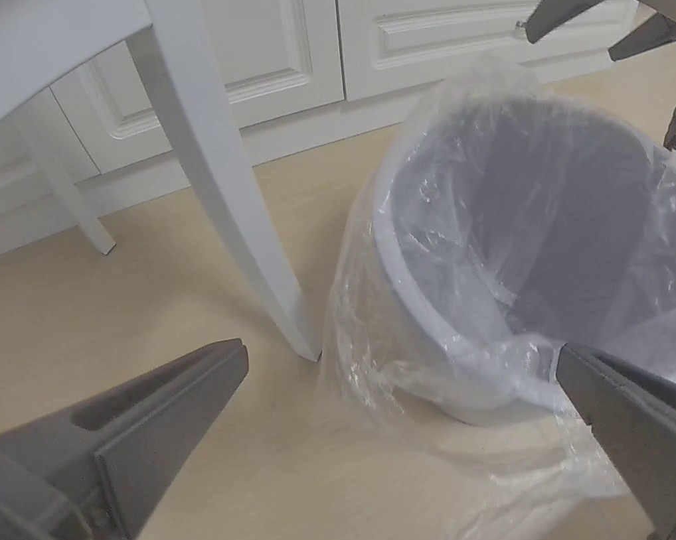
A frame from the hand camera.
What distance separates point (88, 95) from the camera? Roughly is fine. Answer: I'd say 37 centimeters.
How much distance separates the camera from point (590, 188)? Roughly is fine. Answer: 22 centimeters or so.
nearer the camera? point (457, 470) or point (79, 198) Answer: Point (457, 470) is nearer the lens.
